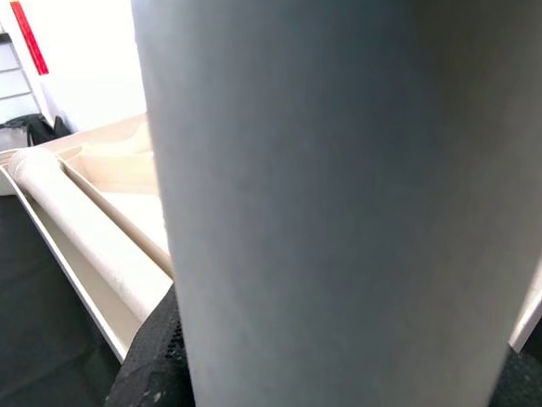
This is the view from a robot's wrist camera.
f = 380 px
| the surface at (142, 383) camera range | 60mm |
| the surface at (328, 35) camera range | 41mm |
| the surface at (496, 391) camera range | 63mm |
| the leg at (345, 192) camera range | 46mm |
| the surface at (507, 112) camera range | 43mm |
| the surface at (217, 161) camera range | 50mm |
